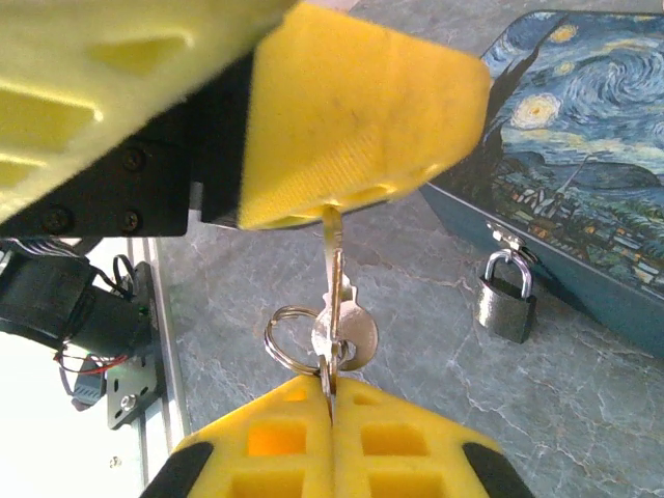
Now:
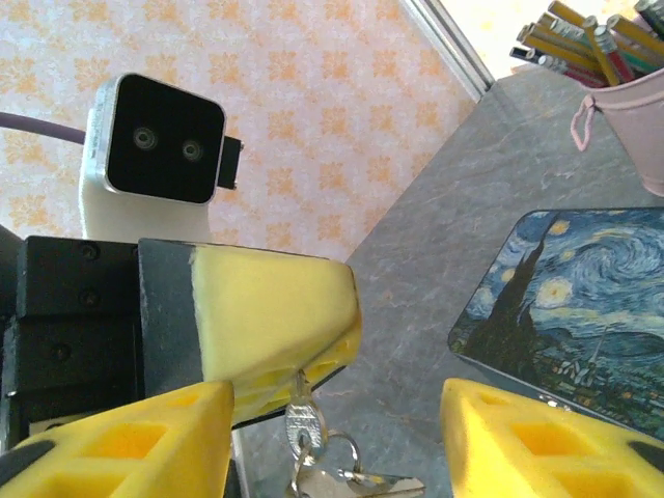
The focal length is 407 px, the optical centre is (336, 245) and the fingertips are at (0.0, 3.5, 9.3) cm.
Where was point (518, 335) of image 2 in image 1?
[480, 156]
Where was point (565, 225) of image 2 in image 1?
[572, 31]
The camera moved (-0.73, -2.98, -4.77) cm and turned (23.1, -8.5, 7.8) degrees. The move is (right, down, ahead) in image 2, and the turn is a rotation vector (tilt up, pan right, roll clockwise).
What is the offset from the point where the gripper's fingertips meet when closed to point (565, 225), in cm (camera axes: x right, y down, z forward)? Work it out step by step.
Same point in image 1: (572, 31)
Lens distortion: small
With the camera's turn undone = (572, 31) rotated by (-23.1, 8.5, -7.8) degrees = (601, 170)
Parallax in y = 170 - 225 = -55 px
Pixels from centre = 170 - 245 = -75 px
Depth = (focal length × move down - pixels from centre × move ahead) / parallax = (407 × (-2.98) - (-75) × (-4.77)) / (-55) = (-1212.86 - 357.75) / (-55) = -1570.61 / (-55) = 28.6 cm
Right of the camera ≈ 16.4 cm
Down from the camera ≈ -1.4 cm
From the fingertips = (right, down, depth) - fingertips = (16.4, -1.4, 28.6) - (0.0, 3.5, 9.3) = (16.4, -4.9, 19.3) cm
Would closing now pinch that exact spot? no
